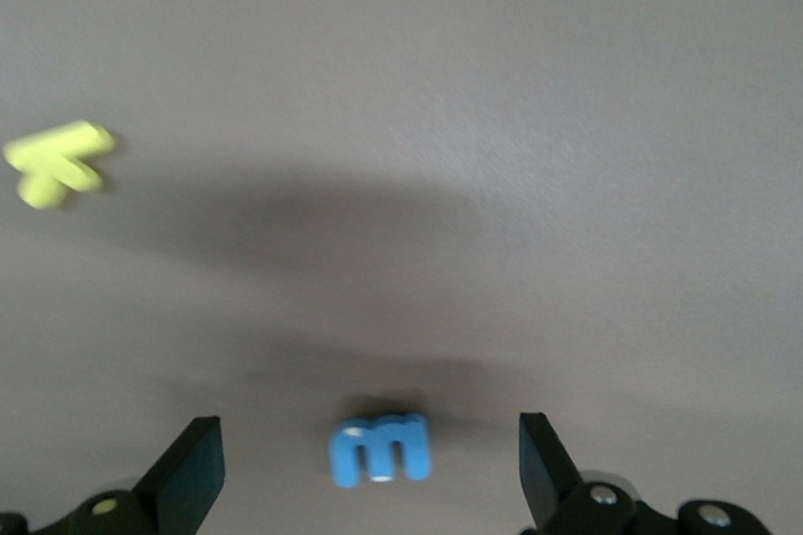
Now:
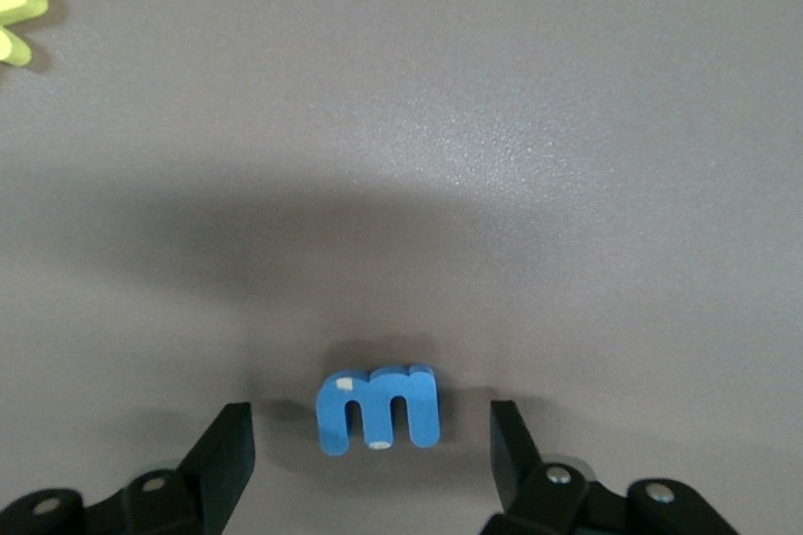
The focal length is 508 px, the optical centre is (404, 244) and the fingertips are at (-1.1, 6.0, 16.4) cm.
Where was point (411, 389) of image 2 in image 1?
[406, 434]
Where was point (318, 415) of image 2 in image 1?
[330, 455]
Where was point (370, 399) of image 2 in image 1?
[374, 444]
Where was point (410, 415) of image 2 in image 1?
[407, 455]
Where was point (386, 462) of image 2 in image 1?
[389, 493]
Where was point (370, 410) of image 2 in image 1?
[374, 452]
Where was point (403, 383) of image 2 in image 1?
[400, 431]
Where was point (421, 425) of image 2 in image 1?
[416, 462]
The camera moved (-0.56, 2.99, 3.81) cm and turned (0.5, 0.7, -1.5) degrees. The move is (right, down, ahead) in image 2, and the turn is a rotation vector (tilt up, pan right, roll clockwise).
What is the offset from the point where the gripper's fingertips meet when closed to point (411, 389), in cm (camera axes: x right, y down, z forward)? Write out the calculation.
In image 1: (406, 434)
Lens distortion: small
Corrected for the turn = (406, 434) rotated by (-0.5, -0.7, 1.5) degrees = (395, 439)
Parallax in y = 439 - 389 = 50 px
Pixels from centre = 439 - 244 = 195 px
Depth = (focal length · move down - pixels from centre · move ahead) / parallax = (508 · 2.99 - 195 · 3.81) / 50 = (1518.92 - 742.95) / 50 = 775.97 / 50 = 15.5 cm
Right of the camera = (x - centre x) · depth / focal length = (411 - 404) · 15.5 / 508 = 0.2 cm
Down from the camera = (y - centre y) · depth / focal length = (389 - 244) · 15.5 / 508 = 4.4 cm
From the fingertips = (right, down, depth) - fingertips = (0.2, 4.4, 15.5) - (-1.1, 6.0, 16.4) = (1.3, -1.6, -0.9) cm
Between the fingers? maybe
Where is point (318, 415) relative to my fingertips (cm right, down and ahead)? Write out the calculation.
In image 1: (330, 455)
Lens distortion: small
Corrected for the turn = (330, 455) rotated by (-0.5, -0.7, 1.5) degrees = (318, 459)
Parallax in y = 459 - 415 = 44 px
Pixels from centre = 459 - 244 = 215 px
Depth = (focal length · move down - pixels from centre · move ahead) / parallax = (508 · 2.99 - 215 · 3.81) / 44 = (1518.92 - 819.15) / 44 = 699.77 / 44 = 15.9 cm
Right of the camera = (x - centre x) · depth / focal length = (318 - 404) · 15.9 / 508 = -2.7 cm
Down from the camera = (y - centre y) · depth / focal length = (415 - 244) · 15.9 / 508 = 5.4 cm
From the fingertips = (right, down, depth) - fingertips = (-2.7, 5.4, 15.9) - (-1.1, 6.0, 16.4) = (-1.6, -0.6, -0.5) cm
Between the fingers? yes
